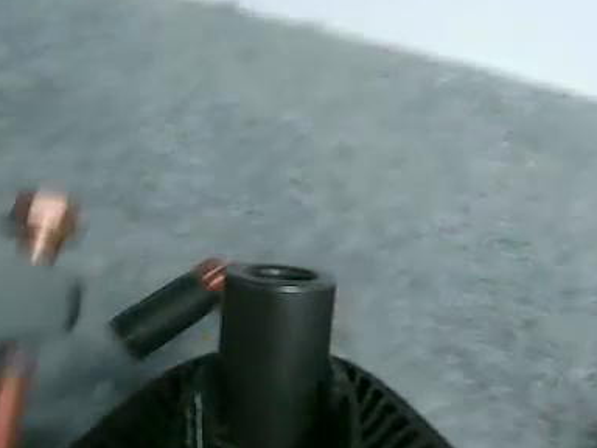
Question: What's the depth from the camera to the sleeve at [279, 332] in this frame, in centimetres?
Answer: It's about 11.4 centimetres away.

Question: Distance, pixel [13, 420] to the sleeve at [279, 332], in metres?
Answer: Close to 0.084 metres.

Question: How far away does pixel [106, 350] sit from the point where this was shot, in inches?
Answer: It's 9.8 inches away.

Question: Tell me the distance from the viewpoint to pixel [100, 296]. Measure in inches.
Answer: Pixel [100, 296] sits about 10.6 inches away.

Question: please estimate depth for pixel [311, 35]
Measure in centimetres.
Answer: Maybe 47.5 centimetres.

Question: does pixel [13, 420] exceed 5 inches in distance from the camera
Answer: yes

